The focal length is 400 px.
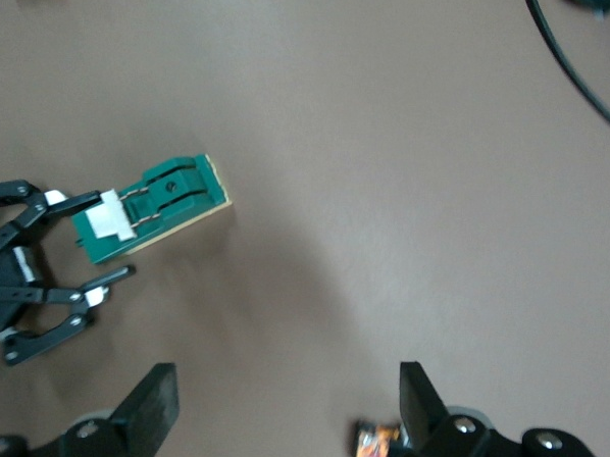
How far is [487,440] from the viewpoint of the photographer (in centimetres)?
9.9

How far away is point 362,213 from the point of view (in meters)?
0.338

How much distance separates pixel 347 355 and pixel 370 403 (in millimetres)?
44

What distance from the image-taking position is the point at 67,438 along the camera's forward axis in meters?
0.104

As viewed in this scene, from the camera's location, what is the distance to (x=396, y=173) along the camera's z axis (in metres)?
0.339

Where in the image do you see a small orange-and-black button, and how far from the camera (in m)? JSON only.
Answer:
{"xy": [375, 447], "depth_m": 0.299}

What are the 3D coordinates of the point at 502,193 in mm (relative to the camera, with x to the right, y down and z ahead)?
(169, -30, 334)

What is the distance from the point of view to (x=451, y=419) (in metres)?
0.108

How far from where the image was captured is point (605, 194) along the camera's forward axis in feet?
1.082

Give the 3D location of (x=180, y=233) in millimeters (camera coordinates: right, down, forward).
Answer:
(-108, 4, 343)

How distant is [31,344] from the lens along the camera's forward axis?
1.015ft

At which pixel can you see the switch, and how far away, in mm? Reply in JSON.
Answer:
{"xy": [152, 209], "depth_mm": 312}

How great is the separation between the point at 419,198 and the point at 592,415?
0.231m

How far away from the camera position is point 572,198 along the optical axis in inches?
13.02

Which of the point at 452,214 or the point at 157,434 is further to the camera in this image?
the point at 452,214

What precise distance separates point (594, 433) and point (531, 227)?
0.582 ft

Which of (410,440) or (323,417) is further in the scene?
(323,417)

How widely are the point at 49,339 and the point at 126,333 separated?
0.056m

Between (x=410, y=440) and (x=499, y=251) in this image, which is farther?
(x=499, y=251)
